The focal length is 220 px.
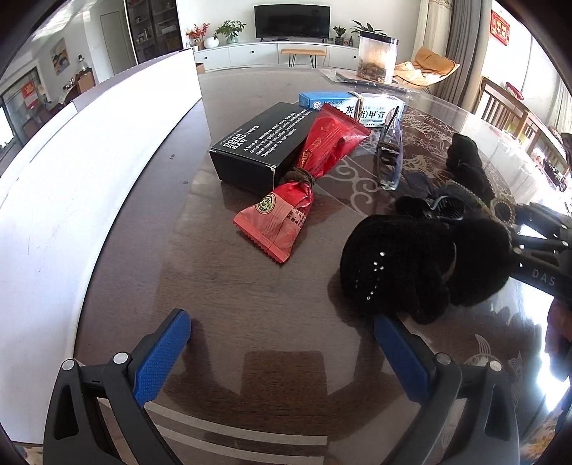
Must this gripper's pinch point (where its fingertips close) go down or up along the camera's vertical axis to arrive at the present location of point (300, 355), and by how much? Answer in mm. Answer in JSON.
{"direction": "down", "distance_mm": 21}

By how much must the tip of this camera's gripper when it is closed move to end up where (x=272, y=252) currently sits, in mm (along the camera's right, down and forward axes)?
(-4, -32, 3)

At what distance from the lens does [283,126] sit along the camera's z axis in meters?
0.157

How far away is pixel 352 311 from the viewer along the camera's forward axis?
0.117 m

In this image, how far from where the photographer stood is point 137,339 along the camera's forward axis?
10.7cm

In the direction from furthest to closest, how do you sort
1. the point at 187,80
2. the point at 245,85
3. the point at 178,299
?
the point at 245,85 > the point at 187,80 > the point at 178,299

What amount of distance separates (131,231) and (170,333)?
0.110 meters

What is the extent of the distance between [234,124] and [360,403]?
11.35 inches

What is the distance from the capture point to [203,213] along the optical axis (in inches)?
6.19

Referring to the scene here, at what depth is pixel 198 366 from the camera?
10.2cm

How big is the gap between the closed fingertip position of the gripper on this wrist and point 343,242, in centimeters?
5.8

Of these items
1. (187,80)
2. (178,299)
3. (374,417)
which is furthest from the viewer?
(187,80)

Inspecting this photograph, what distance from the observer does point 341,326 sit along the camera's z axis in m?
0.113

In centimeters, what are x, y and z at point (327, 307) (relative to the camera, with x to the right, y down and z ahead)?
(2.7, 3.3, 11.9)

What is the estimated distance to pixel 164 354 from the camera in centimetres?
7.7

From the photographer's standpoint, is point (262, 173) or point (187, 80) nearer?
point (262, 173)

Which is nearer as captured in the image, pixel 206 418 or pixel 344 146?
pixel 206 418

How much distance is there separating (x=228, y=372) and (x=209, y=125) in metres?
0.263

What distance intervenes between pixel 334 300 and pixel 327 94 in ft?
0.659

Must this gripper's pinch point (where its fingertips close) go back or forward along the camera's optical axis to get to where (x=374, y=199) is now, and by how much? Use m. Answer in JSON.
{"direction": "forward", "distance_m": 0.031}

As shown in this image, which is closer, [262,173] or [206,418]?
[206,418]

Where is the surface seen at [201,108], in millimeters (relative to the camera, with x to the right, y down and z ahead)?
(-120, -214, 273)

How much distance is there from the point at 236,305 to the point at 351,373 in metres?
0.074

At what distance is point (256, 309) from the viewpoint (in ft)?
0.392

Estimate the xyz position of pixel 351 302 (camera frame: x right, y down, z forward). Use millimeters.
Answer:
(41, 31, 120)

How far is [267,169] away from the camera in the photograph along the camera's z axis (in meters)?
0.133

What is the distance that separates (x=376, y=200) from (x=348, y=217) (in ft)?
0.107
